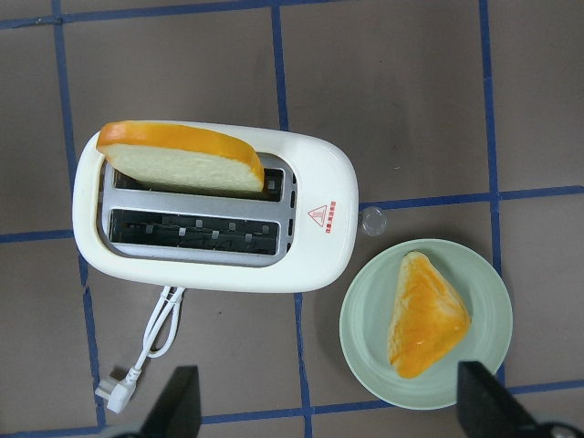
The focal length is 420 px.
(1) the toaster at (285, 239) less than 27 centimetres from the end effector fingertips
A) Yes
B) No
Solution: A
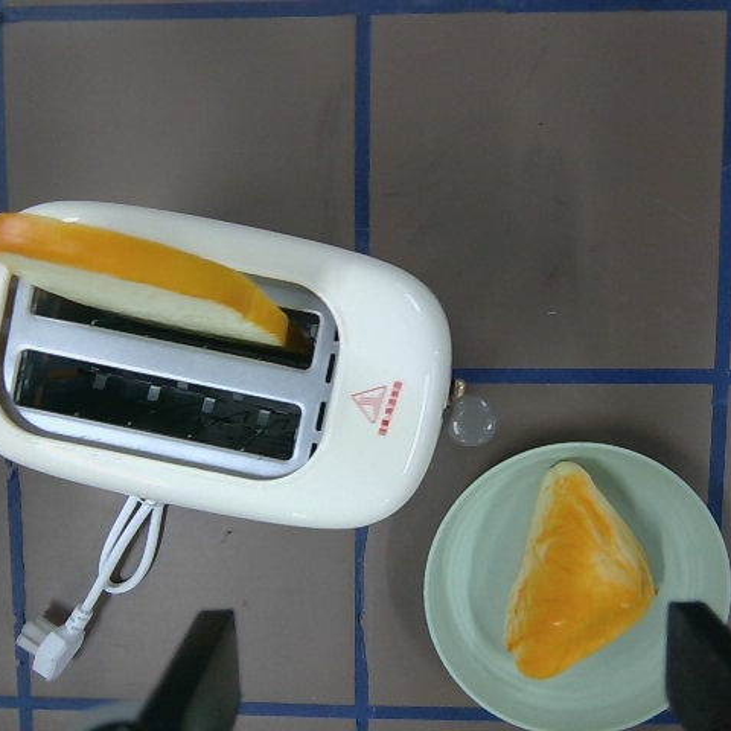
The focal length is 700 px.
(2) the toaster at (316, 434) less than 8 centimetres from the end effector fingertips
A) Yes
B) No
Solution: B
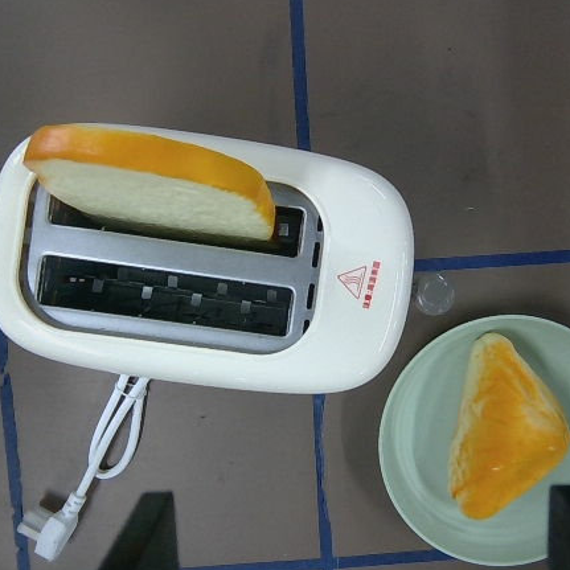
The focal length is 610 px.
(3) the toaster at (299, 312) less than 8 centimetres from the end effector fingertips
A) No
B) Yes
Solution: A
